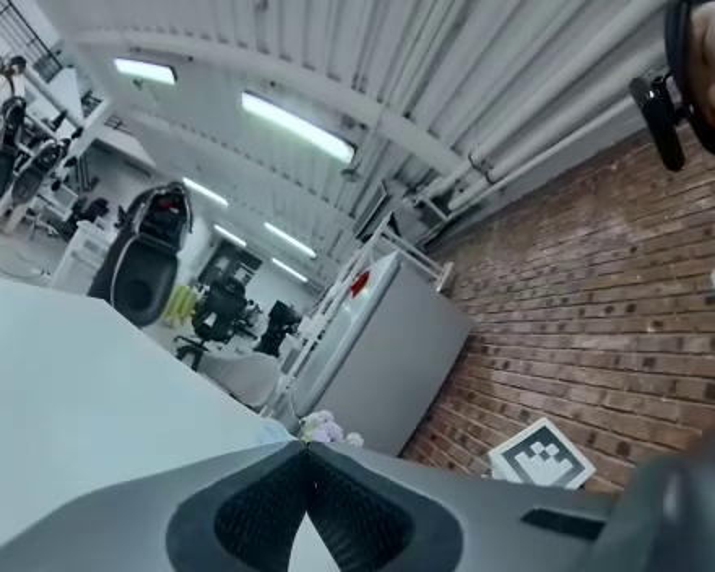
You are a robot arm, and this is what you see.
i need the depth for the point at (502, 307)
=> 1.214 meters
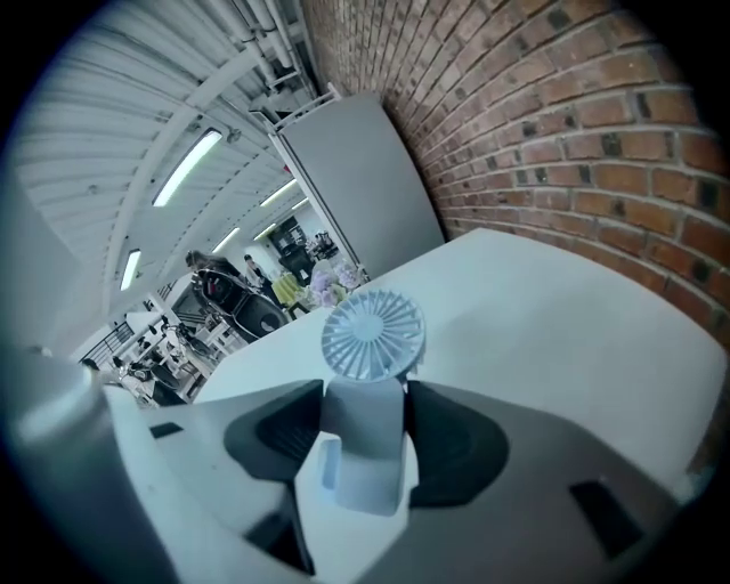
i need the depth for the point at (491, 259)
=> 0.312 meters
